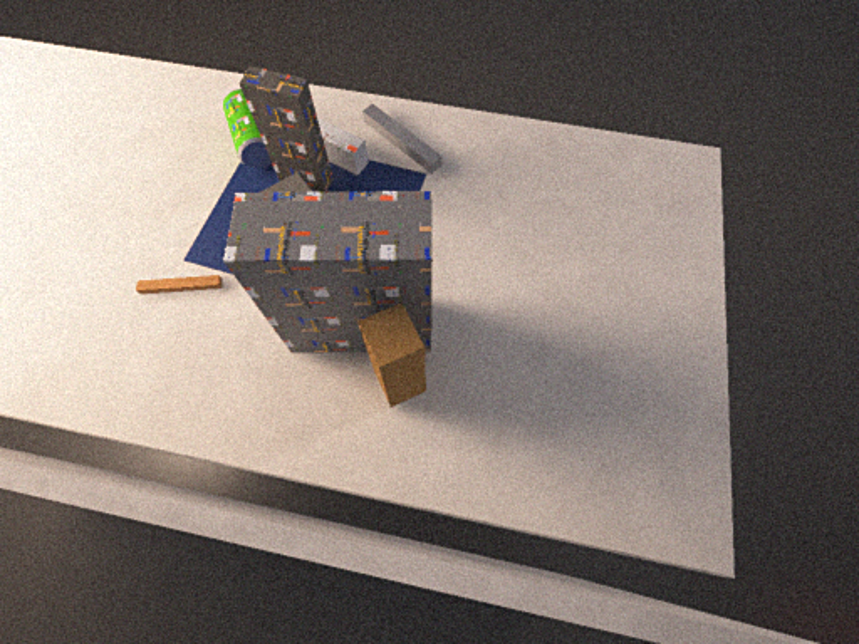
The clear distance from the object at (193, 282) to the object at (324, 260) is 0.12 m.
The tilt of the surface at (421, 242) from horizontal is 1°.
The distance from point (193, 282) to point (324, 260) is 0.36 m.
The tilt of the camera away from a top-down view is 24°.
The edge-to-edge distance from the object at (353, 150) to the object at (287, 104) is 0.03 m.
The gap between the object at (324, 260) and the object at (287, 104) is 0.20 m.
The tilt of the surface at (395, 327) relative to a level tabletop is 0°.
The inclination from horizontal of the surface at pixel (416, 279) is 90°.
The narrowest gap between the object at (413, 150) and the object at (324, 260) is 0.24 m.
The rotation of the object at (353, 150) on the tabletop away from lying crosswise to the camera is 30°.
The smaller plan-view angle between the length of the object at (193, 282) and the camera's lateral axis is 5°.
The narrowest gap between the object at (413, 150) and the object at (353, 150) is 0.06 m.
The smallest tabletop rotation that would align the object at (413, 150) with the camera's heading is 46°.
